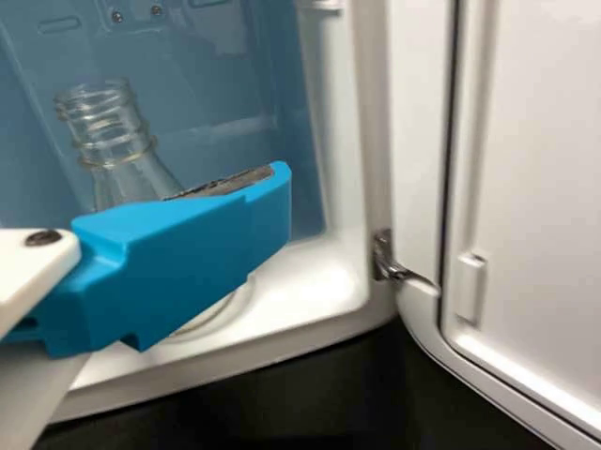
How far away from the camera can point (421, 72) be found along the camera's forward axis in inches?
6.35

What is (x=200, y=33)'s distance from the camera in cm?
32.0

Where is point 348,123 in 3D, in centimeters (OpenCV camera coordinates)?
(2.6, -5.2, 20.7)

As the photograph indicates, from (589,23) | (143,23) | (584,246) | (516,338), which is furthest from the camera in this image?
(143,23)

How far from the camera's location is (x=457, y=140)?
16.0cm

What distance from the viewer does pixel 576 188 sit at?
13.7 centimetres

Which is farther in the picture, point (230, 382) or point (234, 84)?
point (234, 84)

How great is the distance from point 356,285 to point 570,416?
122 mm

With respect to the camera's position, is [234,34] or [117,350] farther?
[234,34]

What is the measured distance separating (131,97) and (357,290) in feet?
0.780

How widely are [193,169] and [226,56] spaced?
0.372 feet

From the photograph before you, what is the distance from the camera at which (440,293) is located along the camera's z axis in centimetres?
20.3

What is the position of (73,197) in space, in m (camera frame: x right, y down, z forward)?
(-0.200, -0.026, 0.371)

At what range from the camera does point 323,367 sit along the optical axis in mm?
247

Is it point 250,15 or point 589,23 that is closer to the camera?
point 589,23

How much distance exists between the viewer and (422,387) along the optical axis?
0.225 metres

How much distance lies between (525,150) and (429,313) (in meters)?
0.101

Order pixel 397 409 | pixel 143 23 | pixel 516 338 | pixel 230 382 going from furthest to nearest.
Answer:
1. pixel 143 23
2. pixel 230 382
3. pixel 397 409
4. pixel 516 338

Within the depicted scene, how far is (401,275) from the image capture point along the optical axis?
22.0 cm

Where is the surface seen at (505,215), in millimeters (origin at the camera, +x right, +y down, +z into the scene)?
(82, -4, 162)

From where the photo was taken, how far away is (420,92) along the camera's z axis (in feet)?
0.540

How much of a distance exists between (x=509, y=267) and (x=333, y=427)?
0.394ft

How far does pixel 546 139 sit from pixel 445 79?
4.1 cm
